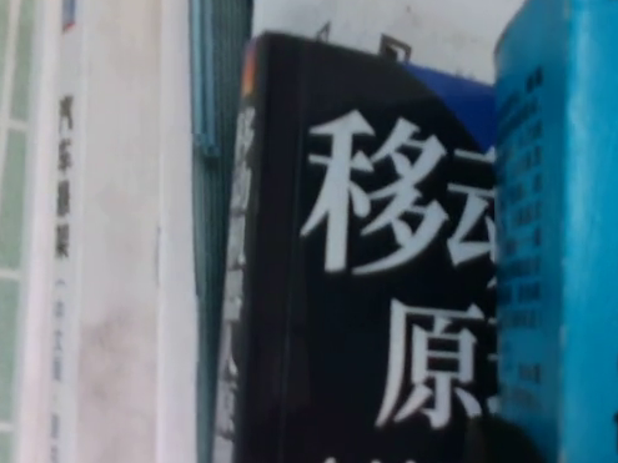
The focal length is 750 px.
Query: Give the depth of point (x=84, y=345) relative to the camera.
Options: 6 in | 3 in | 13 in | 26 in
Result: 6 in
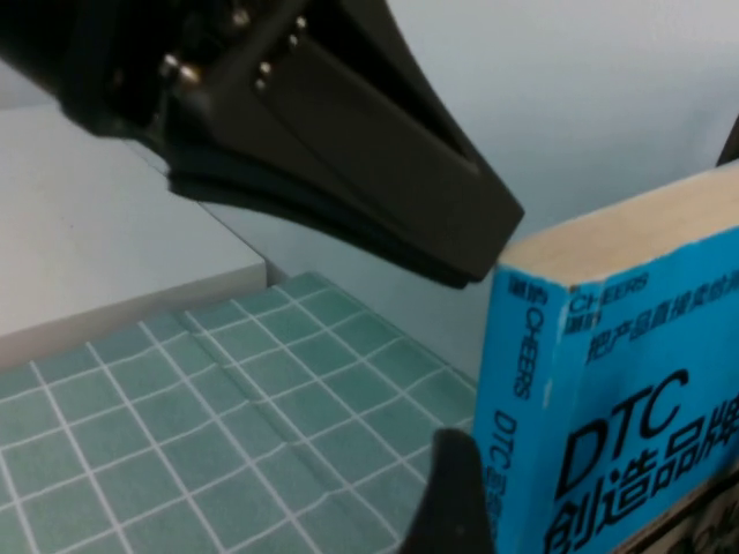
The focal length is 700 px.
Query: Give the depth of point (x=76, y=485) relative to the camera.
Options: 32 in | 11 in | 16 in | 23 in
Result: 16 in
